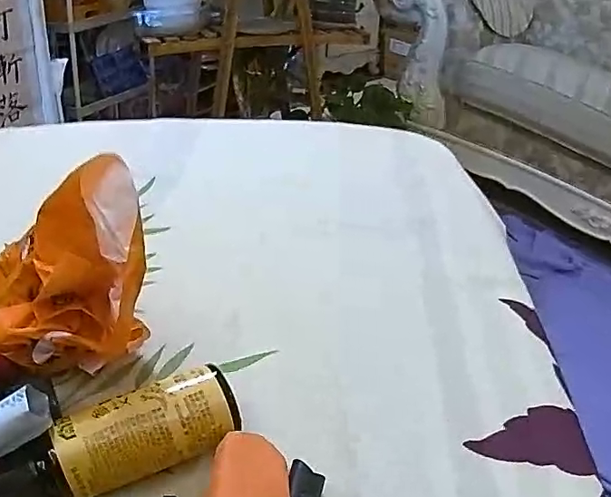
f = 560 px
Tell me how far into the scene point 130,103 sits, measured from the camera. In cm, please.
154.3 cm

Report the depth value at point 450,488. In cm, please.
14.7 cm

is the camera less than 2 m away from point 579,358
yes

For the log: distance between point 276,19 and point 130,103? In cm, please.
49.3 cm

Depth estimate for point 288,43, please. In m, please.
1.327 m

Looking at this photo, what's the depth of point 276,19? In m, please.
1.371 m

